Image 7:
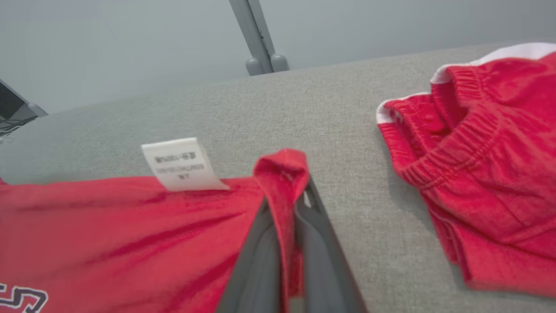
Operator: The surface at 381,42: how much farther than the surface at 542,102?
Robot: 414mm.
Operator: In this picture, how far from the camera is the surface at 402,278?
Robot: 133mm.
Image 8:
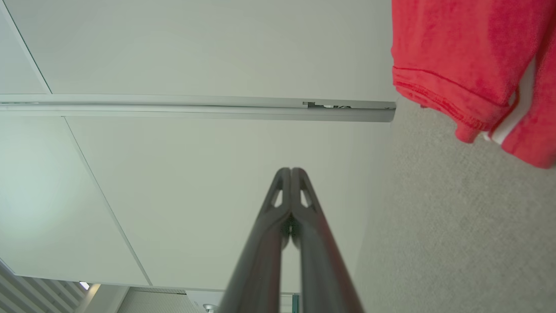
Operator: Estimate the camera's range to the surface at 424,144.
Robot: 270mm.
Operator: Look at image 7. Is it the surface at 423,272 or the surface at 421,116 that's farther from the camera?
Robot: The surface at 421,116.
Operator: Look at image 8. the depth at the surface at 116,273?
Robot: 1340mm.
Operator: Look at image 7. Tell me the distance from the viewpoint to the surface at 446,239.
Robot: 135mm.
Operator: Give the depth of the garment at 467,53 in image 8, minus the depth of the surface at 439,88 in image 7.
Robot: -30mm.
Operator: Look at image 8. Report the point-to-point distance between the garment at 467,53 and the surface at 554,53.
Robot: 42mm.
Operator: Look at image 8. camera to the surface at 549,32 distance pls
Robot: 107mm.
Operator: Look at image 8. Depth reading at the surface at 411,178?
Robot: 298mm.
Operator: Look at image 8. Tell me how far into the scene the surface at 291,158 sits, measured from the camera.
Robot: 827mm.
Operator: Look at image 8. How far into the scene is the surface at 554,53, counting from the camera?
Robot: 108mm.
